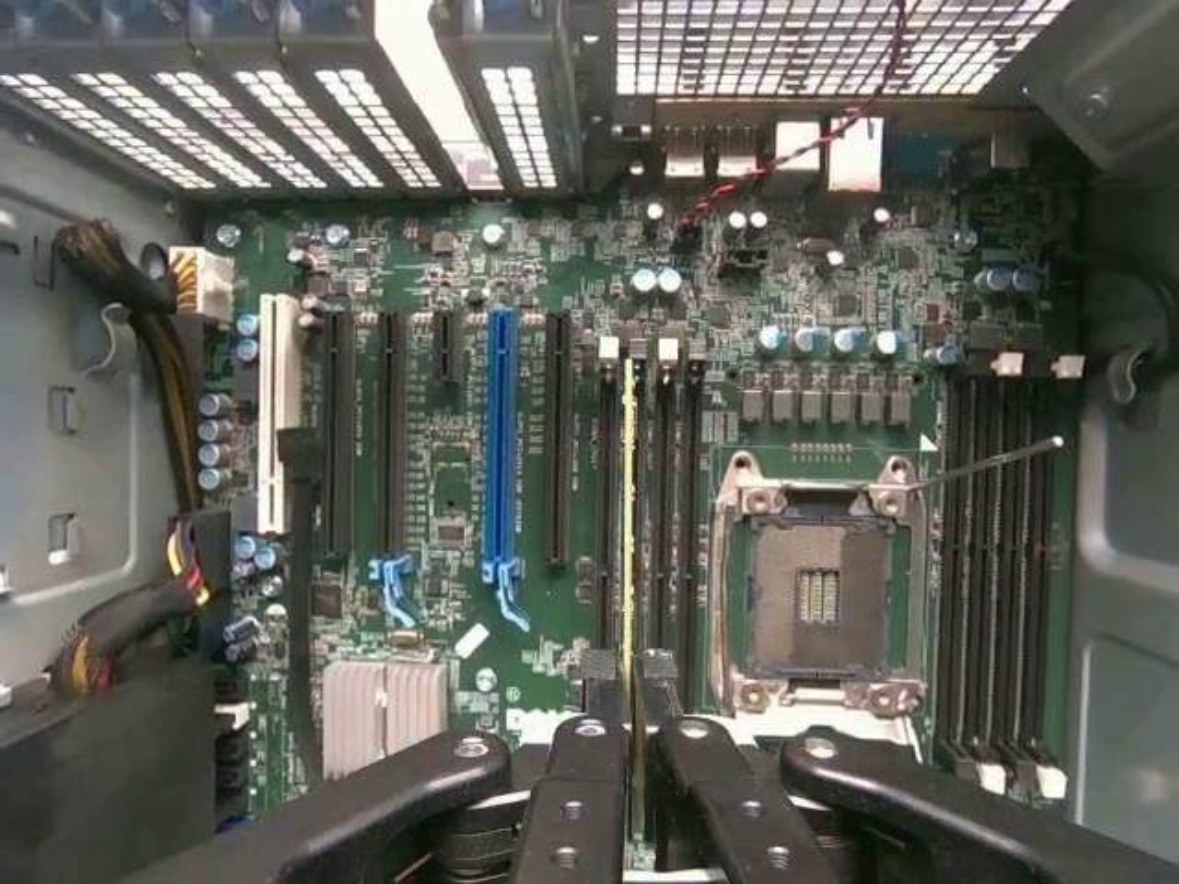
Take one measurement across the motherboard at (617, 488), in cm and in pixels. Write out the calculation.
True size ~ 32.2 cm
Endpoints: (207, 494), (1071, 482)
Size in pixels = sqrt((1071 - 207)**2 + (494 - 482)**2) = 864 px
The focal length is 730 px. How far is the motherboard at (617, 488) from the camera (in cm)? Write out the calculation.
Distance from the camera = focal length * true size / size in pixels = 730 * 32.2 / 864 = 27.2 cm
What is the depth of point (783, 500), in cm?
26.4
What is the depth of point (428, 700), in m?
0.27
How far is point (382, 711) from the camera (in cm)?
26.8
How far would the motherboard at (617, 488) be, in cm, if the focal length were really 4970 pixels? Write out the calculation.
Distance from the camera = focal length * true size / size in pixels = 4970 * 32.2 / 864 = 185.2 cm
